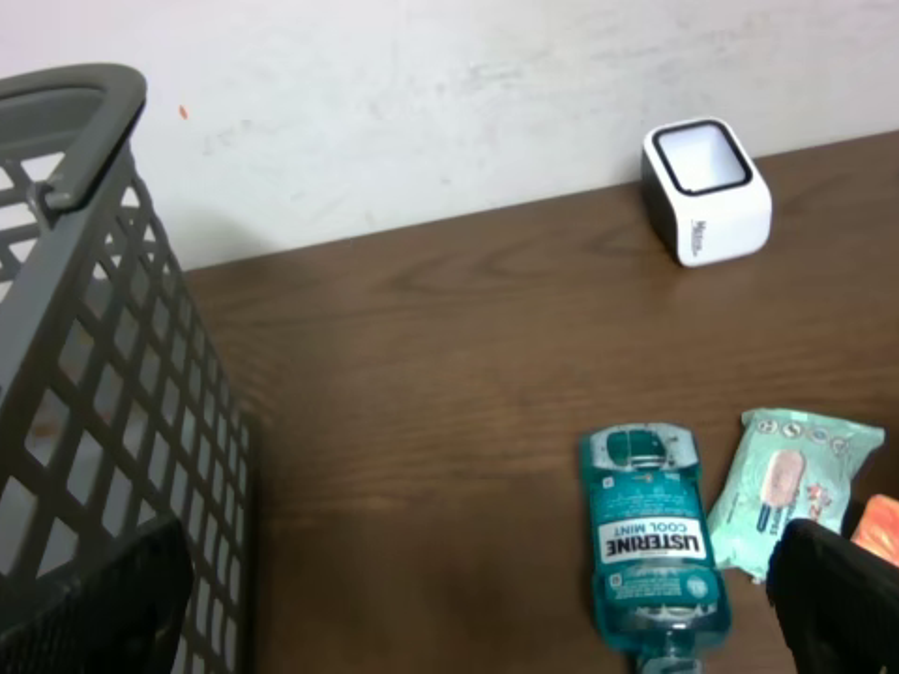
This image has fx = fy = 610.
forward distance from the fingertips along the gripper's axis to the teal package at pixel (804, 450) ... 9.3 in
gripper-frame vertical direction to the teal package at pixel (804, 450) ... down
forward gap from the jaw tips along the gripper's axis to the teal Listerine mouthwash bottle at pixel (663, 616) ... 5.8 in
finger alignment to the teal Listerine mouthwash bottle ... 3.9 in to the right and 7.7 in down
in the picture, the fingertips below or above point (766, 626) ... above
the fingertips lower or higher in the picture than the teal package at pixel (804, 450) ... lower
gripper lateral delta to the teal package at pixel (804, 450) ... 8.0 in to the right
